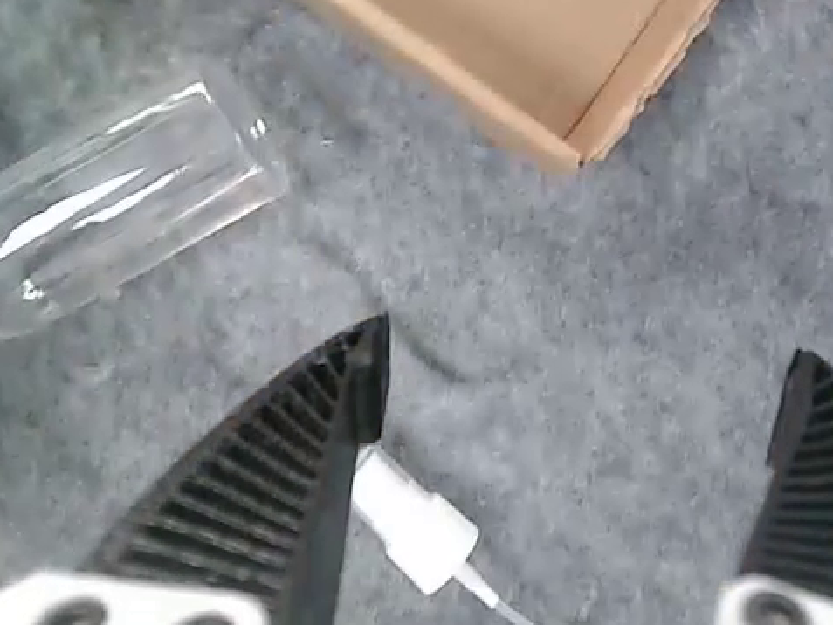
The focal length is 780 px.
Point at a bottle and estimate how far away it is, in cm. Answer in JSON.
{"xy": [39, 241], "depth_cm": 23.5}
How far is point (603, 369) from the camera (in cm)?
23.9
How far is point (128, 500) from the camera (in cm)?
23.8
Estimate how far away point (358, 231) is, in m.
0.236
